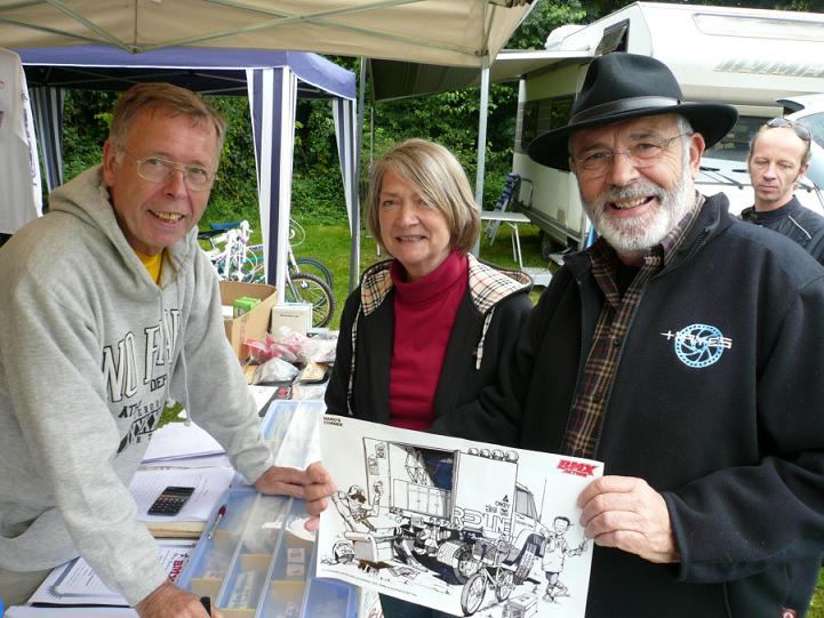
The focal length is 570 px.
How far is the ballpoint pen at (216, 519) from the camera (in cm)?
180.6
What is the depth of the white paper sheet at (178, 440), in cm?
236.9
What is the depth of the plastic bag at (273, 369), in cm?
338.7
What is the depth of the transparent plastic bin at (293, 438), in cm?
244.7
